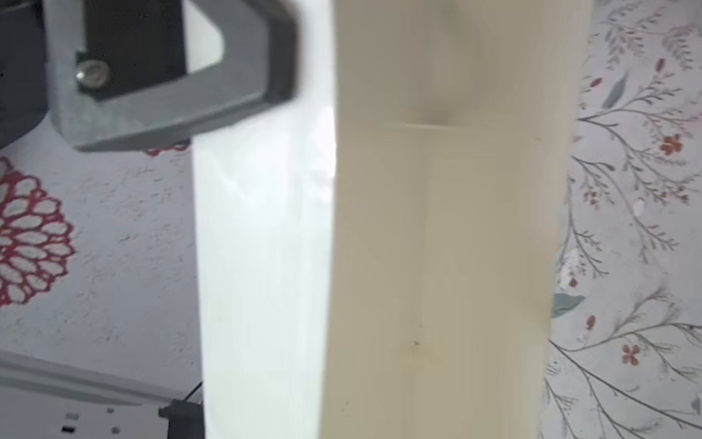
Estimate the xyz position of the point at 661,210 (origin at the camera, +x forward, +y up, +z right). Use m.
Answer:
(0.288, 0.006, 0.192)

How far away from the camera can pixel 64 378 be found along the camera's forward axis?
73.9 cm

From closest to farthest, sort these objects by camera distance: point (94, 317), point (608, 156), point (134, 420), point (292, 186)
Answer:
point (292, 186)
point (608, 156)
point (134, 420)
point (94, 317)

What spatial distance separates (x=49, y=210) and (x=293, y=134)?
63.3 cm

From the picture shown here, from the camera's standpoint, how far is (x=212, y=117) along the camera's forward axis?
102 millimetres

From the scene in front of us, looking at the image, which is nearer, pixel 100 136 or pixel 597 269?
pixel 100 136

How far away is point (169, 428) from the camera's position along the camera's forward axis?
0.413 m

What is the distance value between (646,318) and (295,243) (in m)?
0.256

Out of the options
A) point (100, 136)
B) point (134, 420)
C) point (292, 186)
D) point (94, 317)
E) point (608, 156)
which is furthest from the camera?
point (94, 317)

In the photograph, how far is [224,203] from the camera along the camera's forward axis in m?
0.122

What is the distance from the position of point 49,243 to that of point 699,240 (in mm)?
678

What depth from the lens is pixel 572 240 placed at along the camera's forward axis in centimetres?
33.8

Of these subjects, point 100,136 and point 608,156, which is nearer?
point 100,136

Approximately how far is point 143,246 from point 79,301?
111 millimetres

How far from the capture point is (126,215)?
0.655m

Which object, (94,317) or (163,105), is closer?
(163,105)

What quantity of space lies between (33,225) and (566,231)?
1.958ft

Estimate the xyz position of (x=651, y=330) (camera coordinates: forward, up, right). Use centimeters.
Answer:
(26.6, -5.9, 17.3)

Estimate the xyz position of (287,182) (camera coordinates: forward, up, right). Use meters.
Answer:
(0.098, 0.006, -0.011)

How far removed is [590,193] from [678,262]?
0.085 meters

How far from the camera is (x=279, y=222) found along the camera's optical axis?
0.335ft

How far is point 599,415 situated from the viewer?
0.273 meters

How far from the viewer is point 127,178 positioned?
0.633m
